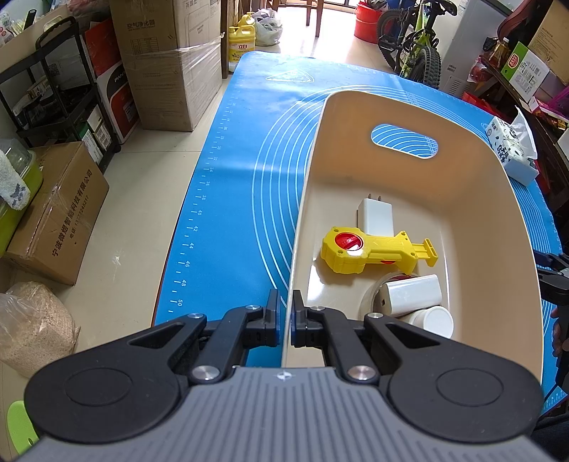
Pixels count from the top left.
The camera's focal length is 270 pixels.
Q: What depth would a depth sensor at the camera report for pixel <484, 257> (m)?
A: 0.217 m
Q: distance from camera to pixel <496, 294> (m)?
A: 0.189 m
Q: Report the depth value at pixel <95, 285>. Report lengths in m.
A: 0.636 m
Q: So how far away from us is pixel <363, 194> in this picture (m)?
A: 0.302 m
